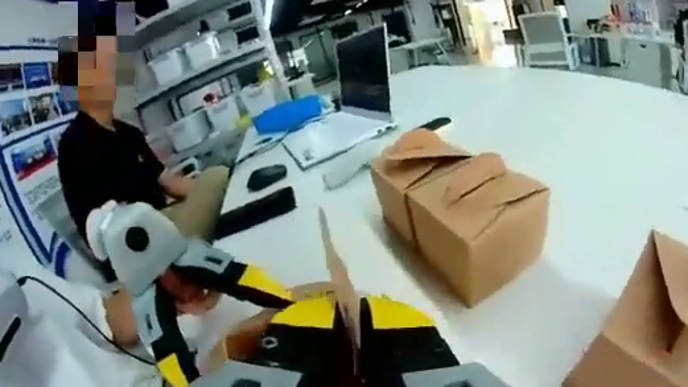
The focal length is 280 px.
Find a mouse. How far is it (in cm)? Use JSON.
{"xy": [266, 176], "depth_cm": 59.7}
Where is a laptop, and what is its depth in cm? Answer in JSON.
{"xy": [363, 65], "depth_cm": 73.1}
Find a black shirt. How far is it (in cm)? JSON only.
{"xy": [128, 167], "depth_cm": 63.3}
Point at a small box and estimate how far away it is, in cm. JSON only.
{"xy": [481, 213], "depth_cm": 19.4}
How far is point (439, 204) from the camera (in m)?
0.23
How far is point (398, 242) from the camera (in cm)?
31.6
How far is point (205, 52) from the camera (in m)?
1.88
